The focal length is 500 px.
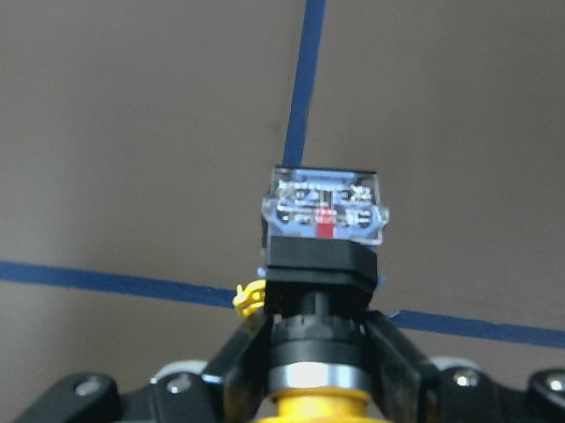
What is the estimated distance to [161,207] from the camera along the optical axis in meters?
0.249

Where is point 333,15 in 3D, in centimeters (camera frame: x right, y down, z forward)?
(2.5, -9.5, 24.6)

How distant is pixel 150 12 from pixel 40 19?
0.159ft

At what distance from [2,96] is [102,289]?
0.334ft

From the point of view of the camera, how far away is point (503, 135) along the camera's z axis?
274 millimetres

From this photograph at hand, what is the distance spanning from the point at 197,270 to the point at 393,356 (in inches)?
6.03

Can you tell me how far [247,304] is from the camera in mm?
157

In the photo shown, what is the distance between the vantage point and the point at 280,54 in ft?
0.803

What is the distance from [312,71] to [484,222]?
0.129 metres

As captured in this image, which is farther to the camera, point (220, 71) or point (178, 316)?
point (178, 316)

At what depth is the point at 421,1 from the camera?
0.252 metres

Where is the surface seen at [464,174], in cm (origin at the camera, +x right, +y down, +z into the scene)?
(9.9, -2.0, 27.4)

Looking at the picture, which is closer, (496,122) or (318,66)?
(318,66)

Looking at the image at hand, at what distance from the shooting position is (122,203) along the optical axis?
0.246 metres

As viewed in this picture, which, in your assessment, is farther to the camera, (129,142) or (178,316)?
(178,316)

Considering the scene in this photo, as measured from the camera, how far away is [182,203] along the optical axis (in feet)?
0.823

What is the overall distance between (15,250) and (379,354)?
19.0 centimetres

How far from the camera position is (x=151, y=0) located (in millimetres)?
230

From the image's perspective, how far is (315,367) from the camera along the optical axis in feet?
0.409

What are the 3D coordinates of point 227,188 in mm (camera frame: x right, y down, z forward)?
(-28, -12, 253)

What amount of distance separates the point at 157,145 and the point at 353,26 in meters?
0.112
